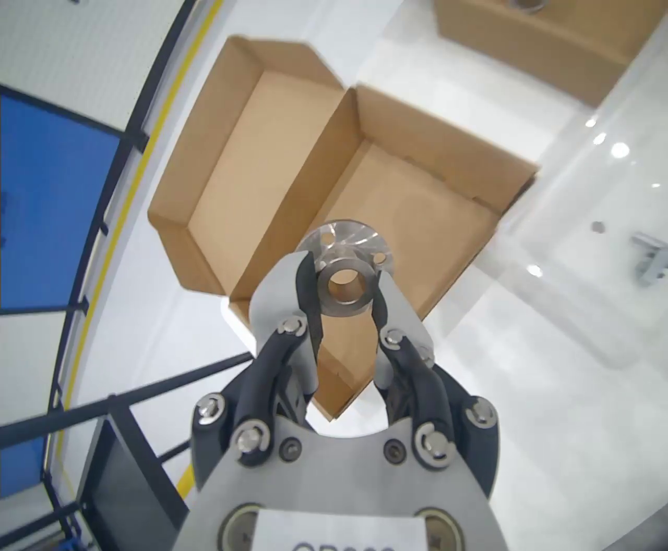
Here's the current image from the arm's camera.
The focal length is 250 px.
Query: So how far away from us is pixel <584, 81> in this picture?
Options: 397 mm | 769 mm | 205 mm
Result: 205 mm
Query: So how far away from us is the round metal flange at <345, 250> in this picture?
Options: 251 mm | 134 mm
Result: 134 mm
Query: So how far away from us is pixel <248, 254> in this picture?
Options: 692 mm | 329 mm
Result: 329 mm
